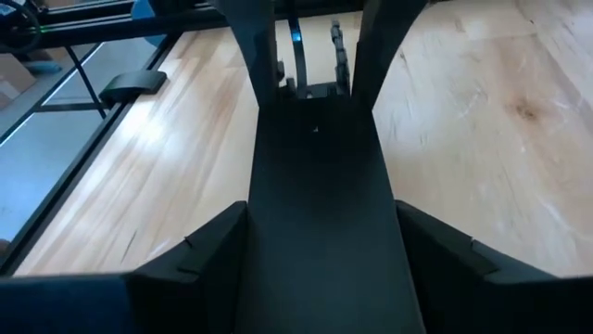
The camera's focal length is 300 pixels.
Between the surface at (433, 59) and the surface at (226, 321), the one that lies farther from the camera is the surface at (433, 59).
Comparing how far the surface at (336, 176) and the surface at (103, 15) are from the camera, the nearer is the surface at (336, 176).
Taking depth into account, the surface at (226, 321) and the surface at (103, 15) are 40.0 centimetres apart.
The surface at (183, 91) appears at a camera distance of 25.2 centimetres.
The distance from the surface at (182, 200) to the surface at (183, 91) is 11.5 centimetres.
